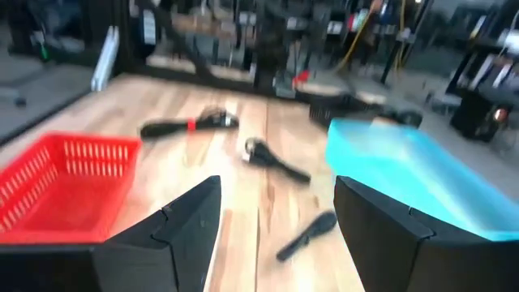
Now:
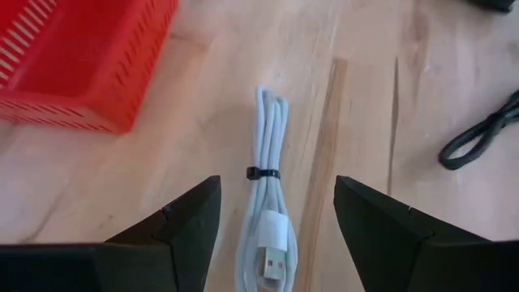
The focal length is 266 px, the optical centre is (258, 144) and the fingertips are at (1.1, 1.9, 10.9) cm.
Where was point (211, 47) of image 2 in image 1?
[150, 208]
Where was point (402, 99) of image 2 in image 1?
[262, 229]
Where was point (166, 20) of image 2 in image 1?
[124, 195]
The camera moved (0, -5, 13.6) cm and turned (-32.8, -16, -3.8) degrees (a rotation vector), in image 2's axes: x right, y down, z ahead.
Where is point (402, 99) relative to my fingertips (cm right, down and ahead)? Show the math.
In image 1: (262, 229)
Lens distortion: small
With the camera's turn undone = (262, 229) rotated by (32.8, 16, 3.8) degrees = (339, 74)
Disparity in x = 339 - 402 = -63 px
Pixels from centre = 339 - 258 = 81 px
Depth = (focal length * move right - pixels from centre * move ahead) / disparity = (266 * 0 - 81 * 13.6) / (-63) = (0 - 1101.6) / (-63) = -1101.6 / (-63) = 17.5 cm
Right of the camera = (x - centre x) * depth / focal length = (402 - 258) * 17.5 / 266 = 9.5 cm
Down from the camera = (y - centre y) * depth / focal length = (99 - 144) * 17.5 / 266 = -3.0 cm
From the fingertips = (right, down, depth) - fingertips = (9.5, -3.0, 17.5) - (1.1, 1.9, 10.9) = (8.4, -4.9, 6.6) cm
Is that point where the fingertips would close? no
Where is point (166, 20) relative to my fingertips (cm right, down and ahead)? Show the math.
In image 1: (124, 195)
Lens distortion: small
With the camera's turn undone = (124, 195) rotated by (32.8, 16, 3.8) degrees = (206, 32)
Disparity in x = 206 - 166 = 40 px
Pixels from centre = 206 - 258 = -52 px
Depth = (focal length * move right - pixels from centre * move ahead) / disparity = (266 * 0 - (-52) * 13.6) / 40 = (0 - (-707.2)) / 40 = 707.2 / 40 = 17.7 cm
Right of the camera = (x - centre x) * depth / focal length = (166 - 258) * 17.7 / 266 = -6.1 cm
Down from the camera = (y - centre y) * depth / focal length = (20 - 144) * 17.7 / 266 = -8.3 cm
From the fingertips = (right, down, depth) - fingertips = (-6.1, -8.3, 17.7) - (1.1, 1.9, 10.9) = (-7.2, -10.2, 6.8) cm
Is that point where the fingertips would close? no
